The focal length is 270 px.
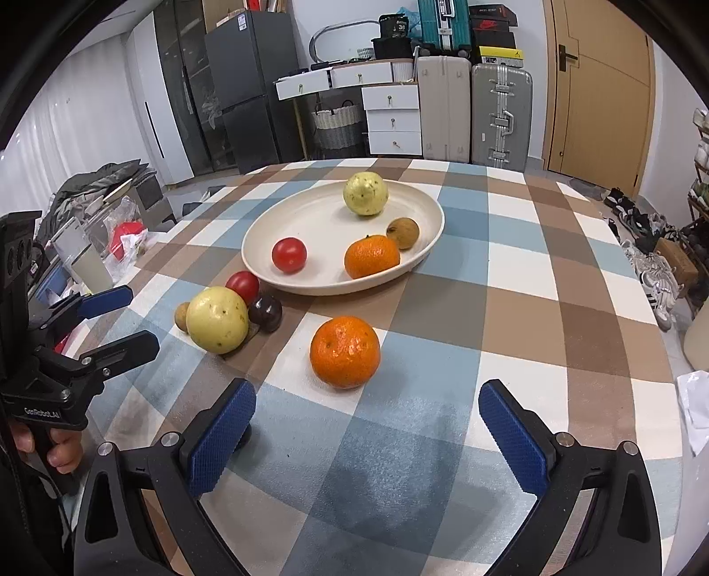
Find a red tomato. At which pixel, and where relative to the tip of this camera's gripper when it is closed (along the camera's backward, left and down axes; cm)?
[243,286], offset (-9.2, 11.1, -5.4)

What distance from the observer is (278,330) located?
0.710 ft

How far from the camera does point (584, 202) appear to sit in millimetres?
332

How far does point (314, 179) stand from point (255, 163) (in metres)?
2.293

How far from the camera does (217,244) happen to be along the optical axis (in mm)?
338

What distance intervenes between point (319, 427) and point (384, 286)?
5.17 inches

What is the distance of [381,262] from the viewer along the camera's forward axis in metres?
0.208

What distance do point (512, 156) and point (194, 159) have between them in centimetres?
345.5

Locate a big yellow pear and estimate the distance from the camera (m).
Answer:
(217, 319), 0.171 m

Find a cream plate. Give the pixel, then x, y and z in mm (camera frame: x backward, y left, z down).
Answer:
[284,231], at (-315, 103, -93)

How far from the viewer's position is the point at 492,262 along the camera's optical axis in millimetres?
245

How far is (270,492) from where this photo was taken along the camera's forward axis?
128 mm

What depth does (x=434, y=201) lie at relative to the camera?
27.7cm

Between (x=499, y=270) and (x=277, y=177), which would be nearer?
(x=499, y=270)

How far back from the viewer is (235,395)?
0.300ft

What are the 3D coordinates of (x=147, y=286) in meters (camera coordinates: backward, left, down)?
(-0.301, 0.324, -0.030)

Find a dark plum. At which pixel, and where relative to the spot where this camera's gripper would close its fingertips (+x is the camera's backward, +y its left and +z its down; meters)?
[265, 313], offset (-0.076, 0.083, -0.031)

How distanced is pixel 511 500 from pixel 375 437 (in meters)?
0.093

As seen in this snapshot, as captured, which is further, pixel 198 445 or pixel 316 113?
pixel 316 113

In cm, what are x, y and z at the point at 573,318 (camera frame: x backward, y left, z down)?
(-18.7, -17.8, 1.0)

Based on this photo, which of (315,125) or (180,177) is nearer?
(315,125)

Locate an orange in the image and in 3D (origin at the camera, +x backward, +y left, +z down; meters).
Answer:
(344, 351), at (-0.155, 0.013, 0.026)
